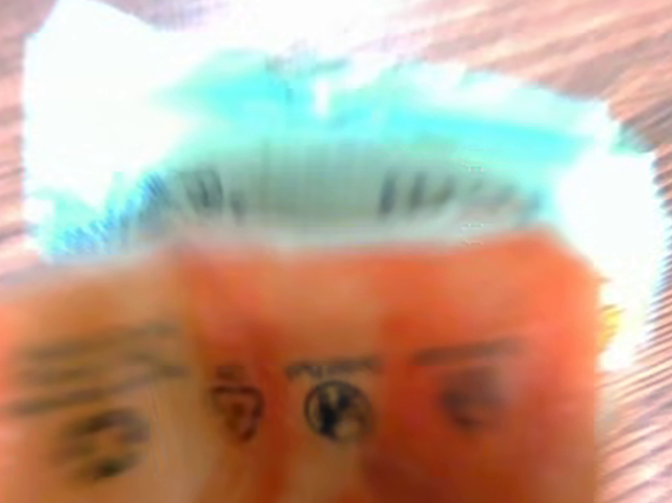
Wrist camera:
For alignment with the teal packet at (195,136), the direction of travel is left.
The remaining forward travel before the fingers are even with the teal packet at (195,136) is 86 mm.
